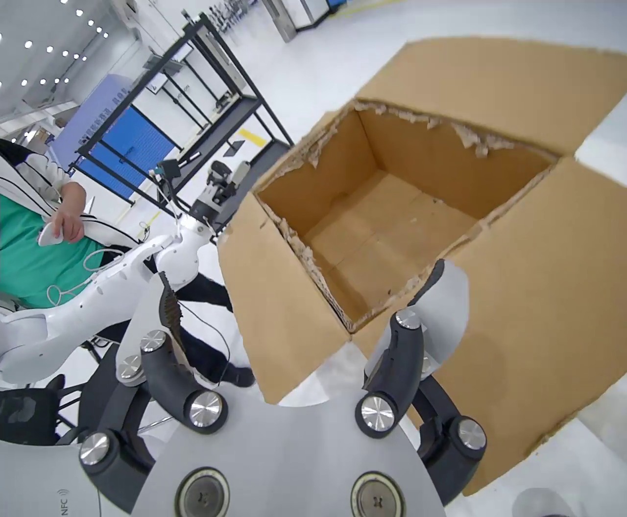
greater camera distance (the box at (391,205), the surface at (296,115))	the surface at (296,115)
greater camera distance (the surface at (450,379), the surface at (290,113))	the surface at (290,113)
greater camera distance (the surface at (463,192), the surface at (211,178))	the surface at (211,178)
